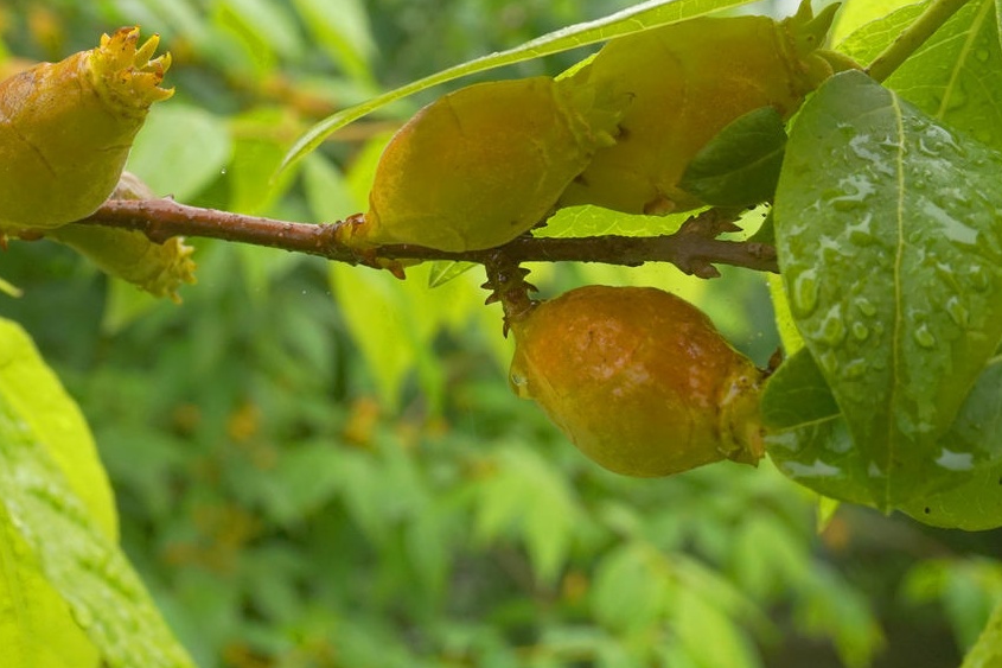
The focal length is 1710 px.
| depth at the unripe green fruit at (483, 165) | 16.0 centimetres |
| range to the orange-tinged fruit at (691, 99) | 16.0 centimetres |
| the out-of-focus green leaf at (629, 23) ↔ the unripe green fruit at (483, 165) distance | 1.9 centimetres |
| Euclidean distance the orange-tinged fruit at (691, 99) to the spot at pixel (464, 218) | 2.4 centimetres |
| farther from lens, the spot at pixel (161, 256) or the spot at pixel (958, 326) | the spot at pixel (161, 256) |
